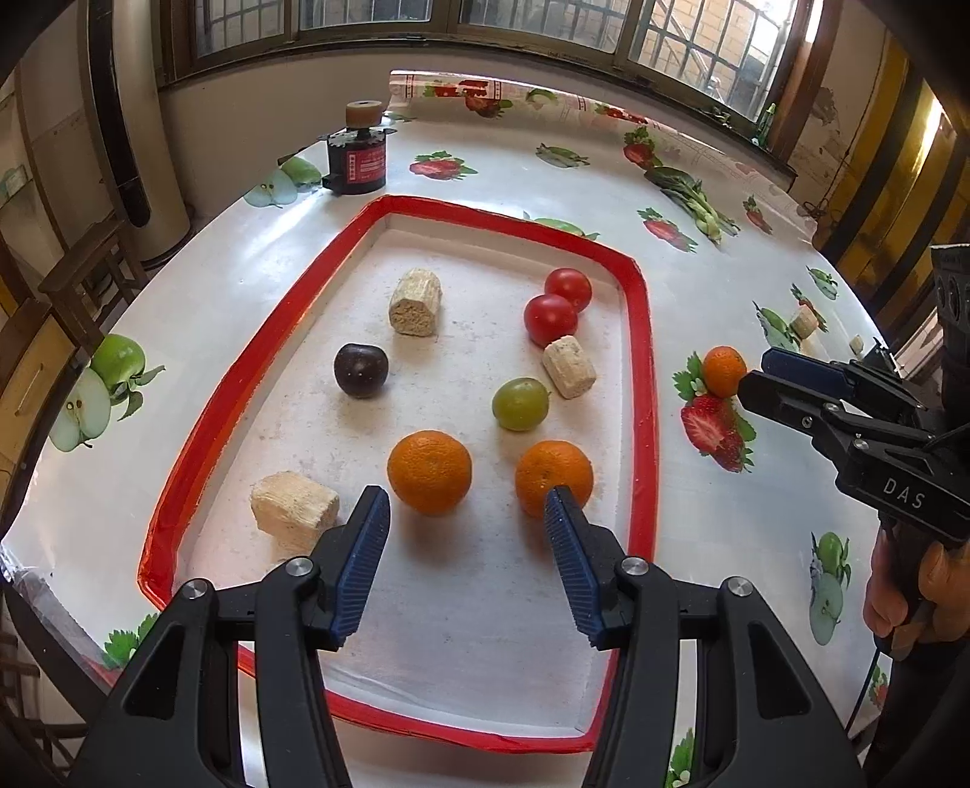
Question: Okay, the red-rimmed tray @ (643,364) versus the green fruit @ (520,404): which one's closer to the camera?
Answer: The green fruit.

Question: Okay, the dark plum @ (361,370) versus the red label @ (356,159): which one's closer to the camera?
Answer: The dark plum.

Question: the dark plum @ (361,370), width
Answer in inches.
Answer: 1.1 in.

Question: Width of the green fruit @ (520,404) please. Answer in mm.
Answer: 28 mm.

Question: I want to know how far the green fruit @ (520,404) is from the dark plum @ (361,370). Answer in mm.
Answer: 77 mm.

